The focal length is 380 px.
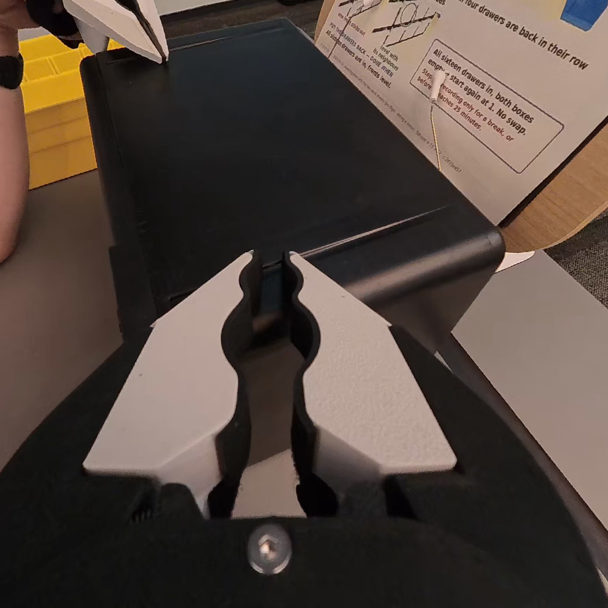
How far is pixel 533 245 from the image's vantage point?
0.838ft

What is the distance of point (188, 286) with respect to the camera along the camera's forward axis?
0.15 metres

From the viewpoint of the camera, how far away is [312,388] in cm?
8.0

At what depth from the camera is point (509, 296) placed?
409mm

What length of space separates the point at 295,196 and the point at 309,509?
0.24 meters

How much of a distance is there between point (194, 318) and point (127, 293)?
0.07 meters

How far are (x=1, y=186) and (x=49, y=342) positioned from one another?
0.17m

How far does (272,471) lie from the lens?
0.31 m

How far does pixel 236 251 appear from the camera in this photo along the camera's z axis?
158 millimetres

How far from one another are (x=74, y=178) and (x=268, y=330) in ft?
1.66

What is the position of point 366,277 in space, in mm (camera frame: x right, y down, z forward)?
(24, -12, 154)

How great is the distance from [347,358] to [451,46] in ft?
0.96

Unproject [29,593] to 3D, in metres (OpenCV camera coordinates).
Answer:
(-0.034, 0.035, 0.045)

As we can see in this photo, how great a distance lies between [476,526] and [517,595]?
0.01 metres

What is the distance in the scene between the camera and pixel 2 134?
1.070 ft

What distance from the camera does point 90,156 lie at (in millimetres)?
484

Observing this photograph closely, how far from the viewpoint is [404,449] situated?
7.0 centimetres

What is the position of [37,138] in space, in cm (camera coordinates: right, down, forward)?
(-33.2, -20.8, 43.1)
